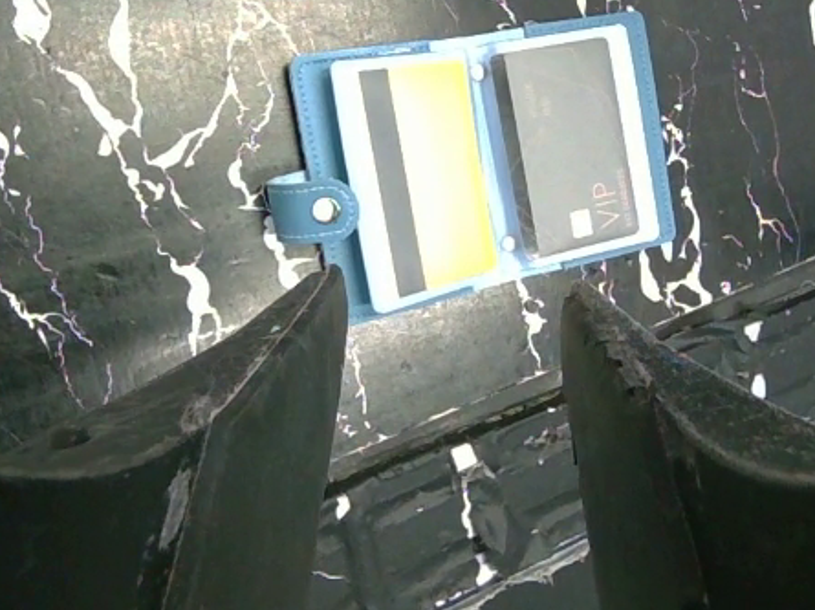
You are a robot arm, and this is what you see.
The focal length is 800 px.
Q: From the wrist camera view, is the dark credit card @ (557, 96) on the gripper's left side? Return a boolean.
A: False
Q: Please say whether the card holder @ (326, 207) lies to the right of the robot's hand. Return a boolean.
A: False
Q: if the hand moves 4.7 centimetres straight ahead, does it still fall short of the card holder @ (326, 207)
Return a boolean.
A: True
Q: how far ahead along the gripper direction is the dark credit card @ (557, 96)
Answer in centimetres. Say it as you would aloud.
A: Sixteen centimetres
